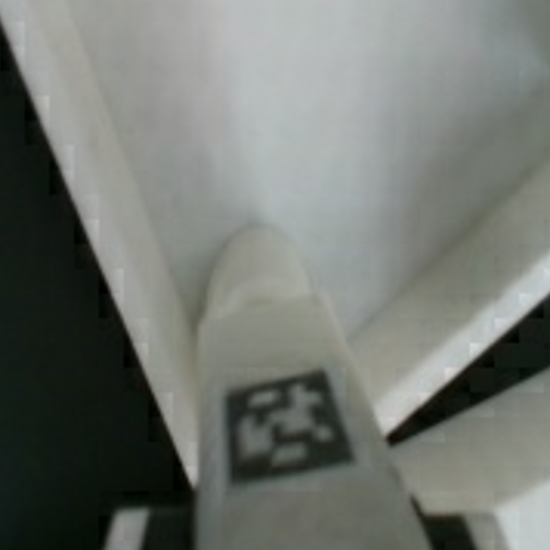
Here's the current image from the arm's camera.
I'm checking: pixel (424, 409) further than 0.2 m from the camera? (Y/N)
N

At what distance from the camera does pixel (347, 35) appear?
0.138 m

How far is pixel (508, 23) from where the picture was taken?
0.141 m

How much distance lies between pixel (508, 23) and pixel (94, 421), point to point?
0.143 m

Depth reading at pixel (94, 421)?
0.157 m

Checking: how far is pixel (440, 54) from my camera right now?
0.141 m

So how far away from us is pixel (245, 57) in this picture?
0.136 m

